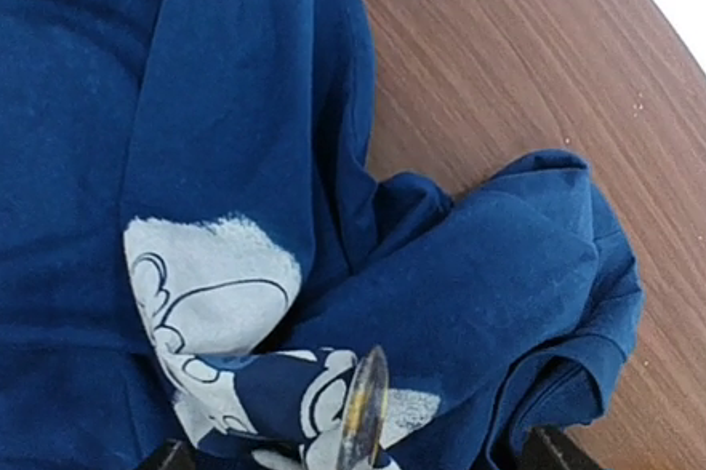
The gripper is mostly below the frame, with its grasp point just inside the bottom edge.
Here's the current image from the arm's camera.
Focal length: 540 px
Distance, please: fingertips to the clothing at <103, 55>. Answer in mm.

It measures 196 mm.

